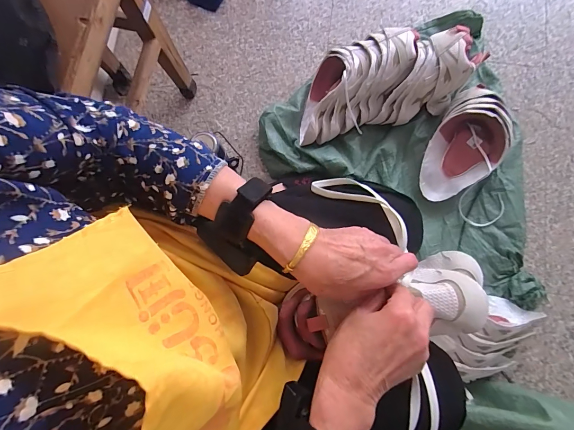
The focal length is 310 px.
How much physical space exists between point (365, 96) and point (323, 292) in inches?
24.43

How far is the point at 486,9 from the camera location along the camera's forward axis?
95.2cm

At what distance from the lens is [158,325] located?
240 mm

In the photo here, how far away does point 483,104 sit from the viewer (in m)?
0.74

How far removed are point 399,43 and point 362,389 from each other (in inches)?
29.70

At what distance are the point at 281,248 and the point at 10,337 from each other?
0.19 metres

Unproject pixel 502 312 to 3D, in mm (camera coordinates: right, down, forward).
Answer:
(520, 234, 754)

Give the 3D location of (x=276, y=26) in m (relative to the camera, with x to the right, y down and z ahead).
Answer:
(-0.033, -0.575, 0.953)

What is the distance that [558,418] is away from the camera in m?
0.56

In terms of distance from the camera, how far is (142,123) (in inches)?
11.50

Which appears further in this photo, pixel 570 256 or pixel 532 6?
pixel 532 6

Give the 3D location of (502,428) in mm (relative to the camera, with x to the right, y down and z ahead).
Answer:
(399, 395, 578)

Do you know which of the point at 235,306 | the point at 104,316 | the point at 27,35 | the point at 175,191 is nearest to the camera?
the point at 104,316

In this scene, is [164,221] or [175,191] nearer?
[175,191]

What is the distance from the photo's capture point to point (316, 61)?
0.92m

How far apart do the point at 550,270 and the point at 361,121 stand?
2.030ft

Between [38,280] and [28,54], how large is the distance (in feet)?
1.16

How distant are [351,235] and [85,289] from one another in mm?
233

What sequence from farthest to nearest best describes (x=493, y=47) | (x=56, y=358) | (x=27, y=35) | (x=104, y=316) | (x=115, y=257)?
1. (x=493, y=47)
2. (x=27, y=35)
3. (x=115, y=257)
4. (x=104, y=316)
5. (x=56, y=358)

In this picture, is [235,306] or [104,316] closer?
[104,316]

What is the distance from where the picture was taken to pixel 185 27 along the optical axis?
0.96m

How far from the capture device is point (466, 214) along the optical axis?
813 millimetres

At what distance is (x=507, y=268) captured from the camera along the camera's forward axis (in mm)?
775
